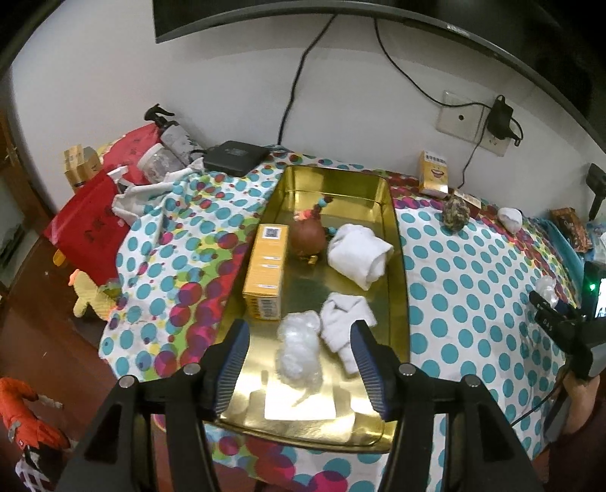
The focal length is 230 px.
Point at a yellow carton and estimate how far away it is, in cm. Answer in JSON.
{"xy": [267, 265], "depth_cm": 20.6}
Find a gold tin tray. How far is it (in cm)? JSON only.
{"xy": [394, 240], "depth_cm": 24.5}
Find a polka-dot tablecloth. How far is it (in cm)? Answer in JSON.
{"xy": [466, 288], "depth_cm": 25.1}
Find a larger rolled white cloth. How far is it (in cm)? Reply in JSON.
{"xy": [360, 257], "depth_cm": 22.0}
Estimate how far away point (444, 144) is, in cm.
34.3
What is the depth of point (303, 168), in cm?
32.7
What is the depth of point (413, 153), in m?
0.384
